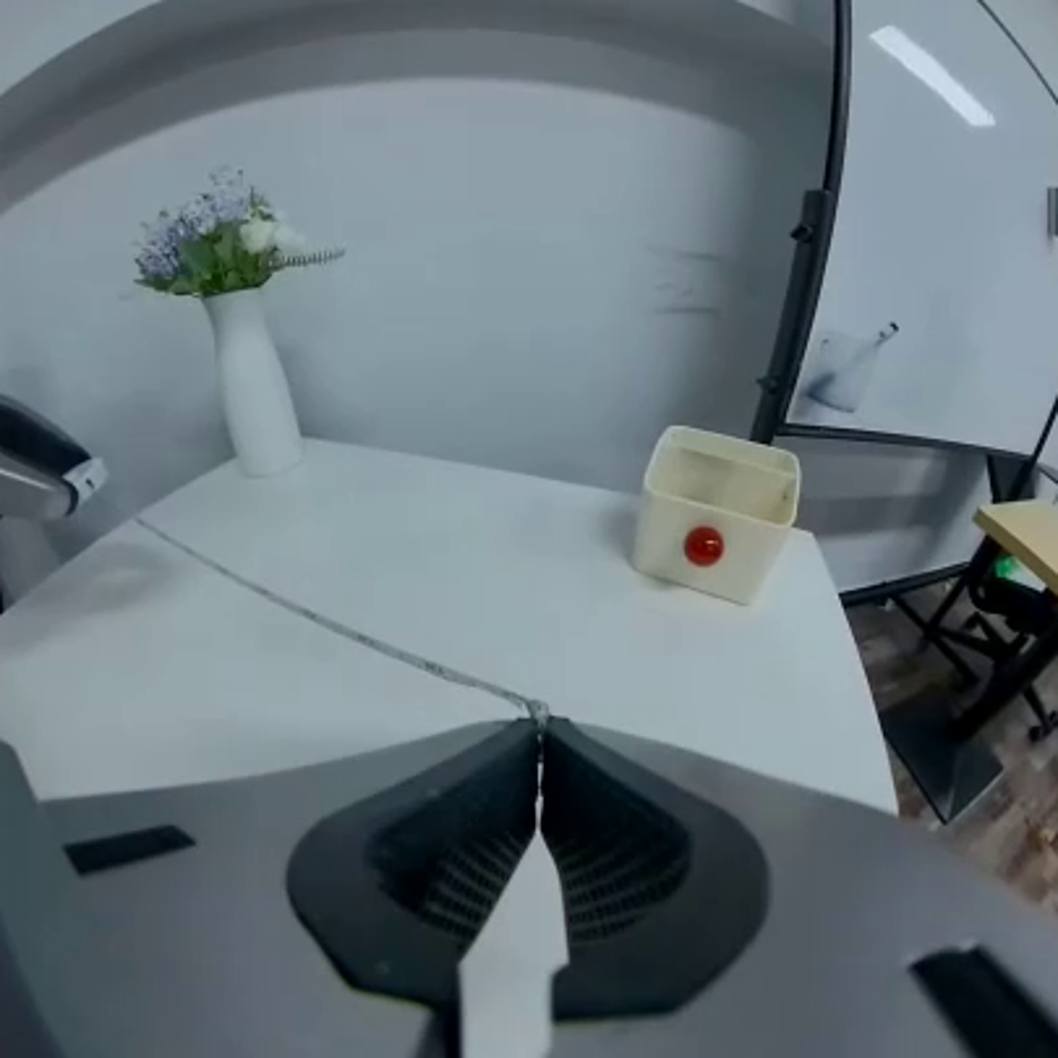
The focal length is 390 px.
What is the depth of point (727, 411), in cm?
84.4
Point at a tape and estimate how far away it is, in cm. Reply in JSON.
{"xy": [330, 623], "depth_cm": 27.6}
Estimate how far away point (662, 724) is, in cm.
22.8
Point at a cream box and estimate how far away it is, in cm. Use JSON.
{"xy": [714, 515], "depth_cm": 28.5}
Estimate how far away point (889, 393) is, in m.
0.516
